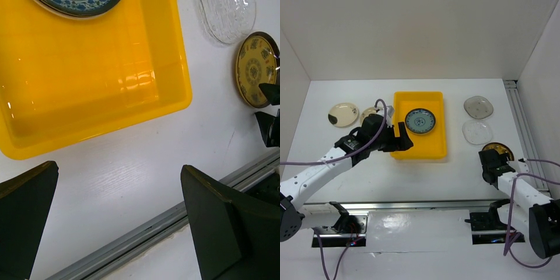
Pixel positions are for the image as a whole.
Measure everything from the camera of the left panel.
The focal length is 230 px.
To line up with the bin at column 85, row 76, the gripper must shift left.
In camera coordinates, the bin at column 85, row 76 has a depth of 306 mm.
